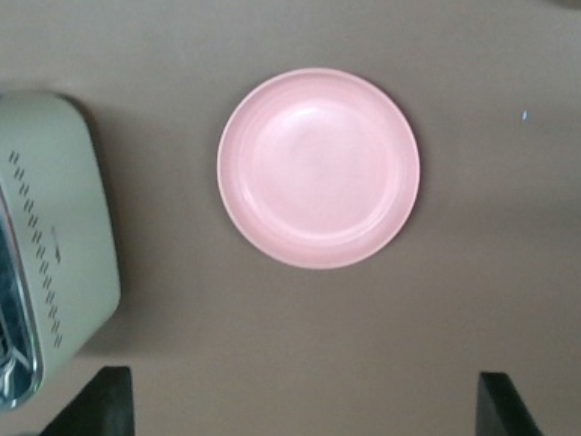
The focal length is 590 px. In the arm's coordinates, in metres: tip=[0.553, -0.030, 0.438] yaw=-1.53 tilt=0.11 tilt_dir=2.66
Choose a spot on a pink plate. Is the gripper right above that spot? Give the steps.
Pink plate: at (319, 166)
Spot straight below the gripper: (357, 164)
Error right in the image: about -0.039 m
Error up in the image: about -0.002 m
Image right, in the arm's axes = (cos(yaw), sin(yaw)) = (cos(-1.53), sin(-1.53)) = (0.041, -0.999)
Image up, in the arm's axes = (-sin(yaw), cos(yaw)) = (0.999, 0.041)
Move = error right * image right + error up * image up = -0.039 * (0.041, -0.999) + (-0.002) * (0.999, 0.041) = (-0.004, 0.039) m
Goal = tip + move = (0.553, -0.030) + (-0.004, 0.039) = (0.549, 0.009) m
Distance to move = sqrt((-0.004)^2 + 0.039^2) = 0.039 m
Lined up (within 0.02 m)? 0.039 >= 0.02, so no
